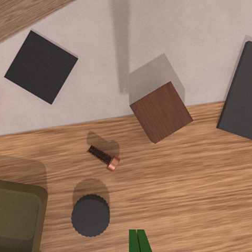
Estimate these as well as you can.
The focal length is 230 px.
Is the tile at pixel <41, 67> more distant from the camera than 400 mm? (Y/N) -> N.
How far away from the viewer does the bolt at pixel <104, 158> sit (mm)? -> Its depth is about 216 mm.
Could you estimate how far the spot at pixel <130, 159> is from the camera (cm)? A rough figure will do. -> Depth: 23 cm.
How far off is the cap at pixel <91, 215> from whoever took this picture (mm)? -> Maybe 214 mm.
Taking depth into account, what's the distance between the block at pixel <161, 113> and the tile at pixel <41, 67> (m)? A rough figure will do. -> Roughly 0.12 m in a straight line.
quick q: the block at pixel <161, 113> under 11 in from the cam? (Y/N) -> Y.
